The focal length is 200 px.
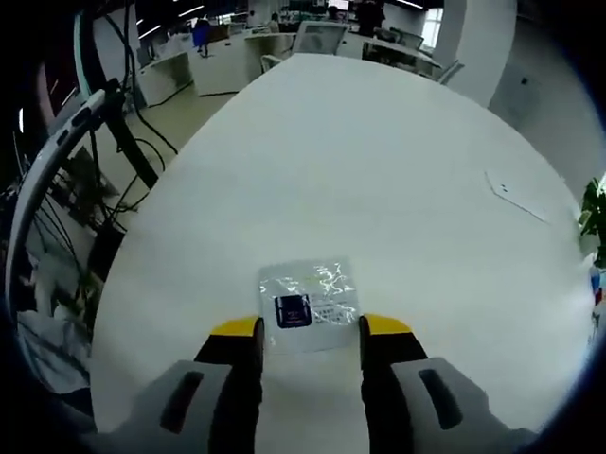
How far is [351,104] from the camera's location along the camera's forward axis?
0.287 m

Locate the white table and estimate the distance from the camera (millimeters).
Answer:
(379,170), 203 millimeters

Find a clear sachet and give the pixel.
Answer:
(310, 305)

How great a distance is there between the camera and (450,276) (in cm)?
14.2

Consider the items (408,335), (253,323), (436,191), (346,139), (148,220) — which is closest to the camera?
(408,335)

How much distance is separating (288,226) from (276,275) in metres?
0.043

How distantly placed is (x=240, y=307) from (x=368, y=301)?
93 mm

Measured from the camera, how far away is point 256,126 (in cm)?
24.3

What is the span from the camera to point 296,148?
0.217m

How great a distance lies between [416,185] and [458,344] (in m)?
0.167

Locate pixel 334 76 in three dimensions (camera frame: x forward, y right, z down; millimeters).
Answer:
(374, 65, -358)

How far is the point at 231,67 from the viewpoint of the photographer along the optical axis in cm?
154.7

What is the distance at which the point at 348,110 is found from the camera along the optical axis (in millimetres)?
274

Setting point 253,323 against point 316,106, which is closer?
point 253,323

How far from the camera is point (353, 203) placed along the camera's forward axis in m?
0.178

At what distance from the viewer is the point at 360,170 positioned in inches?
7.91

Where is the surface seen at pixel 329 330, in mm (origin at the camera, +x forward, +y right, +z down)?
(124, 16, 71)

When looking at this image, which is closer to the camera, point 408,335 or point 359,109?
point 408,335

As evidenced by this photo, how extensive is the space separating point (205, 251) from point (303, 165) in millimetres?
128
